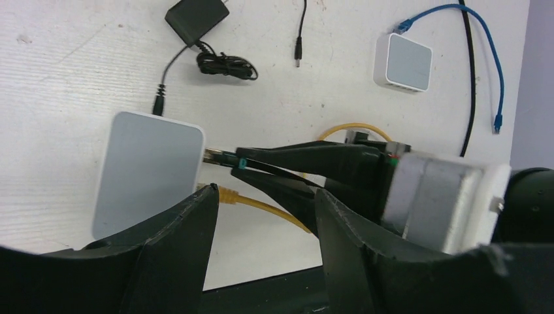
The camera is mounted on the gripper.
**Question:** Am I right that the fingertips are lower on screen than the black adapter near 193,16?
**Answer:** yes

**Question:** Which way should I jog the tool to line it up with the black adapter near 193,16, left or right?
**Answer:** left

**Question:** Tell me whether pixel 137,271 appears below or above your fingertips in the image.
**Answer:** below

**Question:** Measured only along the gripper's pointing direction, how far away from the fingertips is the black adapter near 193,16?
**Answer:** 19.0 cm

